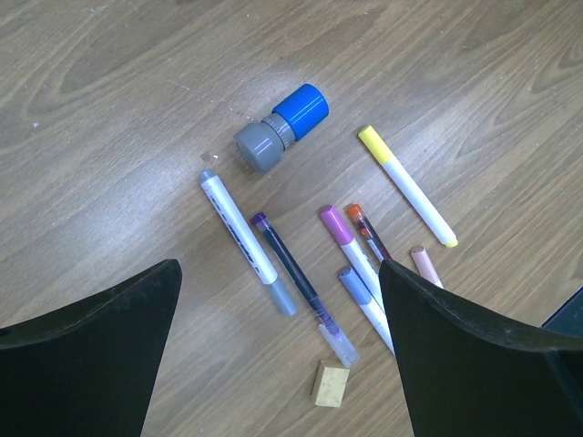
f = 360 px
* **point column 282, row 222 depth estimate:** 27 cm.
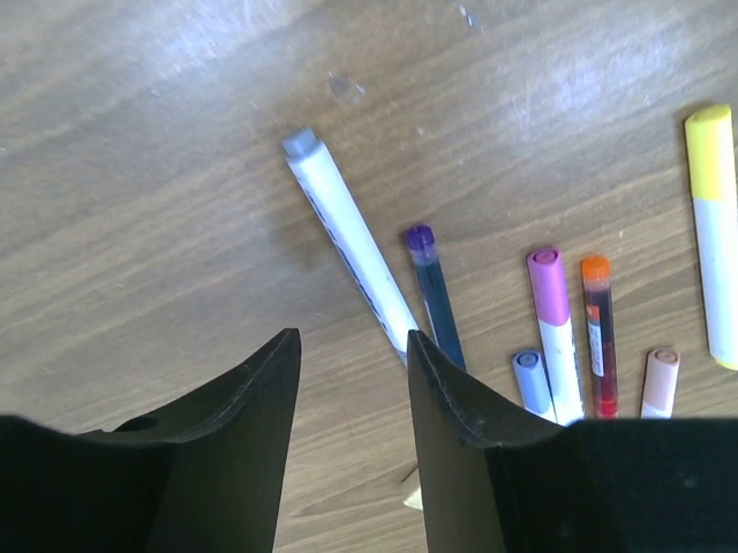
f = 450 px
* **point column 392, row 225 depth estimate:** 16 cm.
